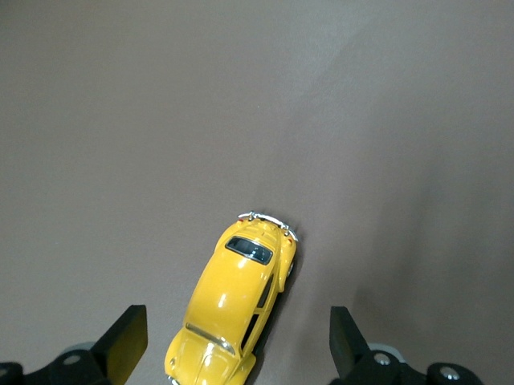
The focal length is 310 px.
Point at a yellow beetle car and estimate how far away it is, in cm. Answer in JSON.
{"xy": [249, 268], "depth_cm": 16.2}
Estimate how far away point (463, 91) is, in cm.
19.8
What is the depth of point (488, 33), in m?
0.205
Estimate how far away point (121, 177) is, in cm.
23.3
